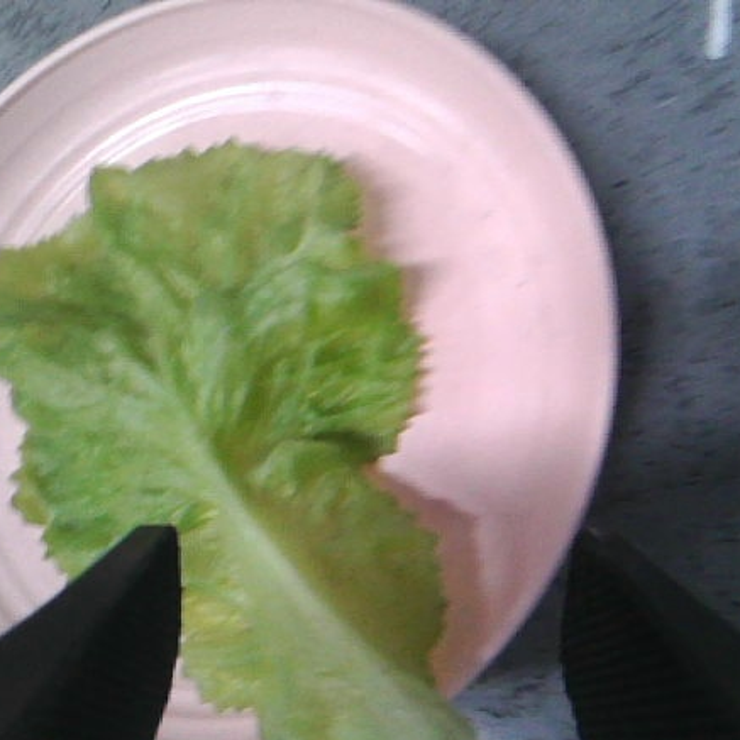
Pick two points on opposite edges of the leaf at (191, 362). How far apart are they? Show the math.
Real span: about 14.2 cm
Edge pixels: (164, 159), (238, 707)
Apparent span = sqrt((238 - 164)^2 + (707 - 159)^2) = 553 px
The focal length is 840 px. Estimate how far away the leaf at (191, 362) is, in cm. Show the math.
Distance = focal length * real span / apparent span = 840 * 14.2 / 553 = 21.6 cm
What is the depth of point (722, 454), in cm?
19.5
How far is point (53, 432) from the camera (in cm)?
21.5
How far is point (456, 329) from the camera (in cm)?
21.1
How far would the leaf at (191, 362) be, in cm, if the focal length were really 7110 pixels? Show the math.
Distance = focal length * real span / apparent span = 7110 * 14.2 / 553 = 182.6 cm
